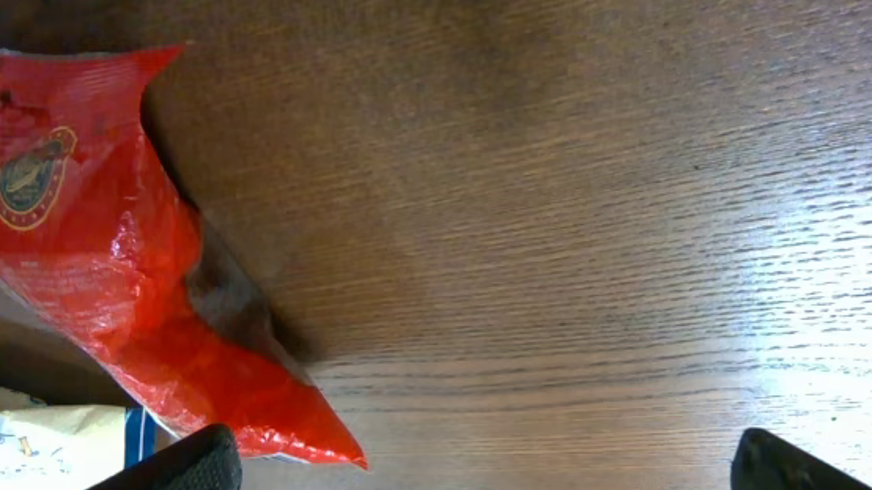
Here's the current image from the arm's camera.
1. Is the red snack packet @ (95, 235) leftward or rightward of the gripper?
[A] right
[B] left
[B] left
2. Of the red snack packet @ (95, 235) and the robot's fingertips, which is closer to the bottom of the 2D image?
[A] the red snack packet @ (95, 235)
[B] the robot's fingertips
[B] the robot's fingertips
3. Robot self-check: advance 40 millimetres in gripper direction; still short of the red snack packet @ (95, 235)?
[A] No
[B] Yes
[B] Yes
